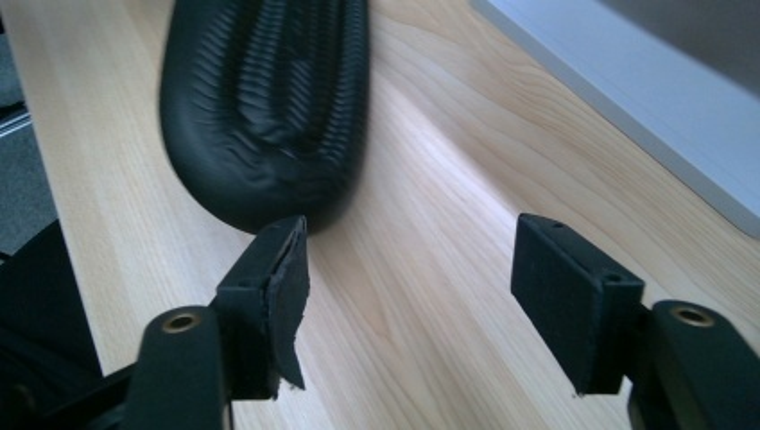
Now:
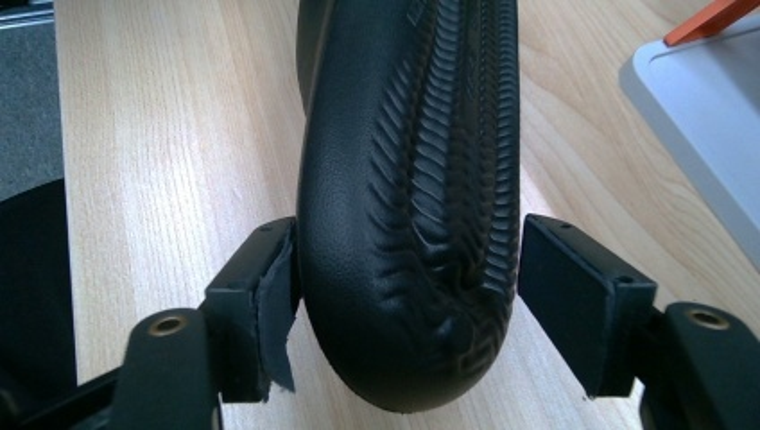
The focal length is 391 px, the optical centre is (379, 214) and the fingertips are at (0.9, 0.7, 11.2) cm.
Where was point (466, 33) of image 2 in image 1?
out of view
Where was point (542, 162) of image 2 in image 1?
[411, 80]
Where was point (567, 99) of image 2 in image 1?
[425, 26]
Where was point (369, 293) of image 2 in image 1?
[202, 145]
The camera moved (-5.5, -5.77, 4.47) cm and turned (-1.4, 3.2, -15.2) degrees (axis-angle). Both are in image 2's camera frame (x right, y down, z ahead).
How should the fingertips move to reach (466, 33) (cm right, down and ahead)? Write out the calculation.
Same point in image 1: out of view, so can't triangulate
Depth ≈ 12.9 cm
Right of the camera = (x - centre x) * depth / focal length = (466 - 379) * 12.9 / 391 = 2.9 cm
Down from the camera = (y - centre y) * depth / focal length = (33 - 214) * 12.9 / 391 = -6.0 cm
From the fingertips = (right, down, depth) - fingertips = (2.9, -6.0, 12.9) - (0.9, 0.7, 11.2) = (2.0, -6.7, 1.7) cm
Between the fingers? no
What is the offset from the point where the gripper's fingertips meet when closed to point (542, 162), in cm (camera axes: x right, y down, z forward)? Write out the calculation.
Same point in image 1: (411, 80)
Lens distortion: small
Corrected for the turn = (411, 80) rotated by (1.4, -3.2, 15.2) degrees = (425, 80)
Disparity in x = 425 - 542 = -117 px
Pixels from centre = 425 - 379 = 46 px
Depth = (focal length * move right - pixels from centre * move ahead) / disparity = (391 * (-5.5) - 46 * 4.47) / (-117) = (-2150.5 - 205.62) / (-117) = -2356.12 / (-117) = 20.1 cm
Right of the camera = (x - centre x) * depth / focal length = (542 - 379) * 20.1 / 391 = 8.4 cm
Down from the camera = (y - centre y) * depth / focal length = (162 - 214) * 20.1 / 391 = -2.7 cm
From the fingertips = (right, down, depth) - fingertips = (8.4, -2.7, 20.1) - (0.9, 0.7, 11.2) = (7.5, -3.4, 8.9) cm
Between the fingers? no
